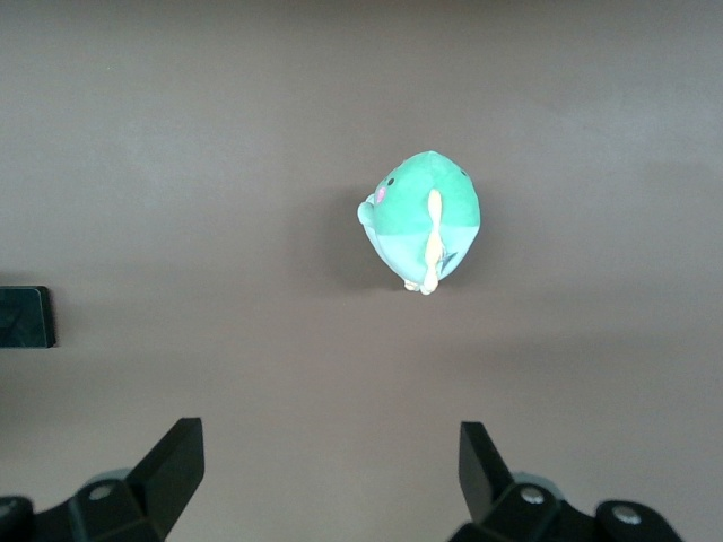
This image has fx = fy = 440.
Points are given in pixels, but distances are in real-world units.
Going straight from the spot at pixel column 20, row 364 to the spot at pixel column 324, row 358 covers 42.3 centimetres.
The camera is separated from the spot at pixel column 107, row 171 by 56.2 centimetres.
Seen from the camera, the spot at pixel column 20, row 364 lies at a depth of 60.1 centimetres.
